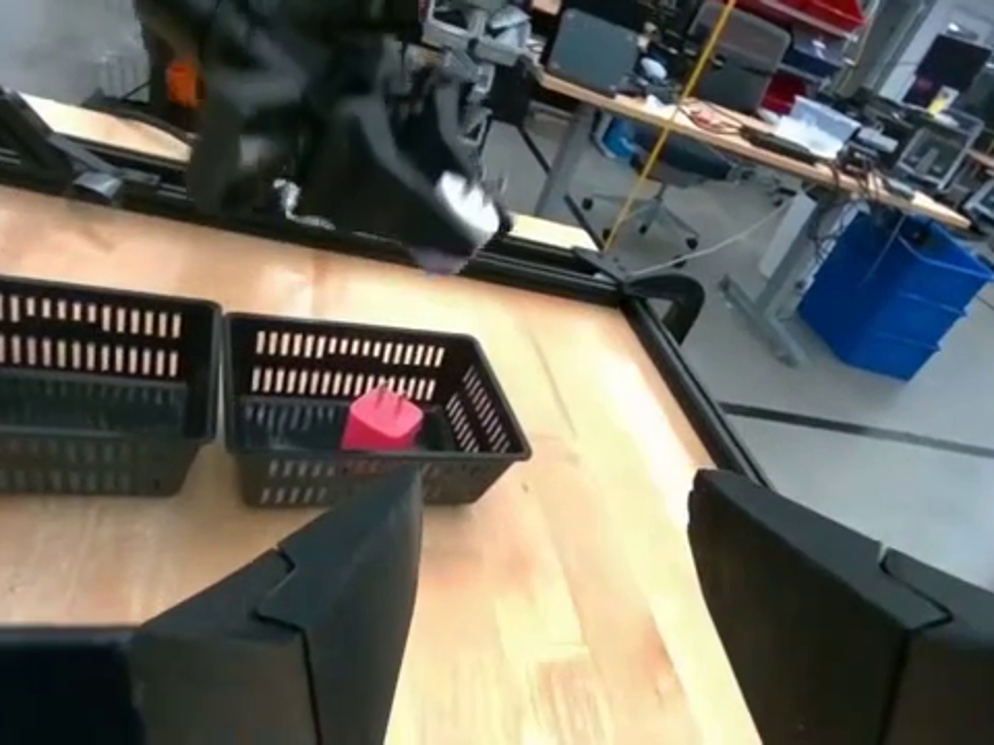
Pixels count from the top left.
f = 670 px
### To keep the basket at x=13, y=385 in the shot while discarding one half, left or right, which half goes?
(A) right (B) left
(A)

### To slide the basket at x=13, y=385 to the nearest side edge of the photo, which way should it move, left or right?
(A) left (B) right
(A)

